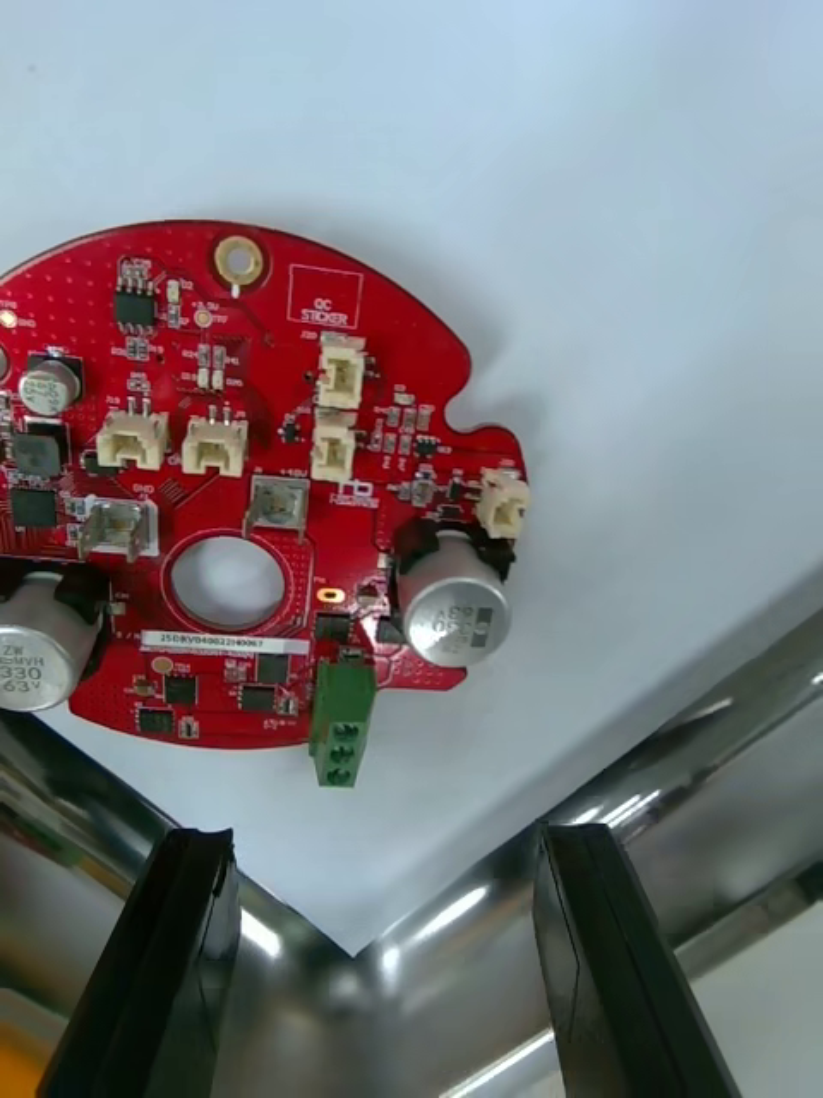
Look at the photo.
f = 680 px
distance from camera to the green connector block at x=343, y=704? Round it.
~11 cm
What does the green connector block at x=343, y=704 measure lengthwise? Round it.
~2 cm
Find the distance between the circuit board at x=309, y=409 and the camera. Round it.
~10 cm
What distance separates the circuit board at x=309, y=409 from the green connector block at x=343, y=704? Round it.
~5 cm
